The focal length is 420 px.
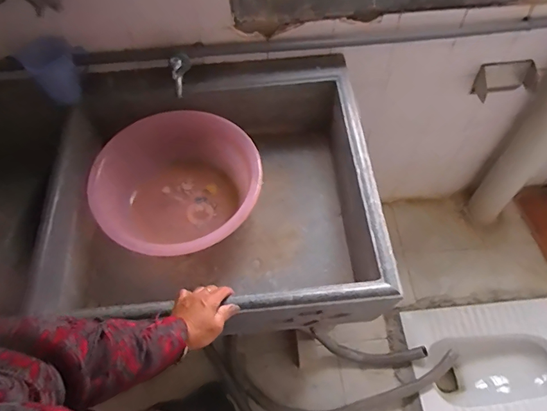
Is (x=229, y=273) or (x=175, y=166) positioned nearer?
(x=229, y=273)

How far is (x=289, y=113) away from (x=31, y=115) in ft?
2.15

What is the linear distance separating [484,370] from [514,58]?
1015 mm

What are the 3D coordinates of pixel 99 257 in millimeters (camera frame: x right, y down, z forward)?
(-421, 125, 1023)

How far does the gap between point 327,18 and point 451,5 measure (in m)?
0.28

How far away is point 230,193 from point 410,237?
34.60 inches

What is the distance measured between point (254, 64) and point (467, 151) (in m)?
0.86

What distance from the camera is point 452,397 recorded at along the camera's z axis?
1.47 meters

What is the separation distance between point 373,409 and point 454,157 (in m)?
0.89

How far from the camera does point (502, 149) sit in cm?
145.0

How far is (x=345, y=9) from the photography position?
36.70 inches

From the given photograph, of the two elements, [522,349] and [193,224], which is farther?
[522,349]

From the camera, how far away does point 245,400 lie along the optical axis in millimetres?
1378

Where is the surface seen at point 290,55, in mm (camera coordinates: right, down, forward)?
(41, -361, 1017)

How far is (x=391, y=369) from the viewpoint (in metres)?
1.37

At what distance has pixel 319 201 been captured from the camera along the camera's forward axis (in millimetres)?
1002

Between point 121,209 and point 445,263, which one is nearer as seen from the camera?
point 121,209

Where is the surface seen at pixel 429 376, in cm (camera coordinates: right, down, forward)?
(48.9, 53.4, 132.2)

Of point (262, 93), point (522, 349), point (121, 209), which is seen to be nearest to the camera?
point (121, 209)

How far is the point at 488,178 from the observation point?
5.013ft

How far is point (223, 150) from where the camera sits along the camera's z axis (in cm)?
104.6

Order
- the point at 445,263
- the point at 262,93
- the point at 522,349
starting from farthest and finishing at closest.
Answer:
the point at 445,263 > the point at 522,349 > the point at 262,93

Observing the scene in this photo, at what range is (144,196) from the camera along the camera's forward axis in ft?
3.24
